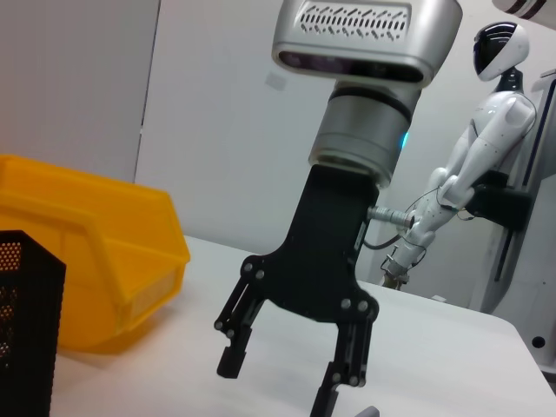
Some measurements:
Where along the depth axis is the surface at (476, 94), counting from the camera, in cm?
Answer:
roughly 235.6 cm
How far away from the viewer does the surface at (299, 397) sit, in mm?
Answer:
roughly 429 mm
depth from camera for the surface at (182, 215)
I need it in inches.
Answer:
roughly 33.2 in
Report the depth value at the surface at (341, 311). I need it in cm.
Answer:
roughly 32.3 cm
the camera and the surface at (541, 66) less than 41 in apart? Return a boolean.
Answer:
false
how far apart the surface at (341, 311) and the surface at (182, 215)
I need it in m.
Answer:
roughly 0.555 m
